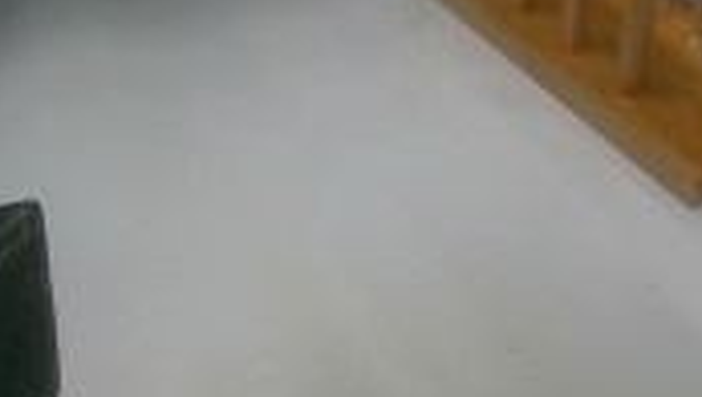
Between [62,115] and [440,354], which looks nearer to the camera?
[440,354]

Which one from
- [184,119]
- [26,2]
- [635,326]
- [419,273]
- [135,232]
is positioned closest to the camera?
[635,326]

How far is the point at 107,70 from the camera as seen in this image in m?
0.36

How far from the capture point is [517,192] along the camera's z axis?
294 mm

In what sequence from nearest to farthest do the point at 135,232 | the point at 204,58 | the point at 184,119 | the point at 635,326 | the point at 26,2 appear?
the point at 635,326 < the point at 135,232 < the point at 184,119 < the point at 204,58 < the point at 26,2

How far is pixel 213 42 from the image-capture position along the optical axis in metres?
0.36

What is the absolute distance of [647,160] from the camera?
289 millimetres

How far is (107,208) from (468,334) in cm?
13.2

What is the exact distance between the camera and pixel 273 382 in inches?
9.99

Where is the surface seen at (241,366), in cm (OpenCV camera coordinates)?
(-3.1, 4.9, 25.9)

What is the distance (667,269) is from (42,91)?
243 millimetres

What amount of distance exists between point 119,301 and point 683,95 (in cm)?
19.8

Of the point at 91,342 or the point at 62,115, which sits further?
the point at 62,115

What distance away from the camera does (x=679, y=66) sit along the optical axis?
306 mm

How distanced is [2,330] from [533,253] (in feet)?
0.71

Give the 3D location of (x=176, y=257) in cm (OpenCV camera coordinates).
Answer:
(-5.6, 1.9, 28.9)

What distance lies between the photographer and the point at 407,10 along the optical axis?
0.37 metres

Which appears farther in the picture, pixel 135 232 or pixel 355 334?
pixel 135 232

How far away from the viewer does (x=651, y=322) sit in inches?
10.04

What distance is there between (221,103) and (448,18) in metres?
0.10

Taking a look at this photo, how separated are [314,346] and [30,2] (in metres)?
0.23

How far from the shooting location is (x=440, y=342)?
0.844 feet

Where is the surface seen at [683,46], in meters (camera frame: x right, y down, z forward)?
(0.120, -0.055, 0.312)
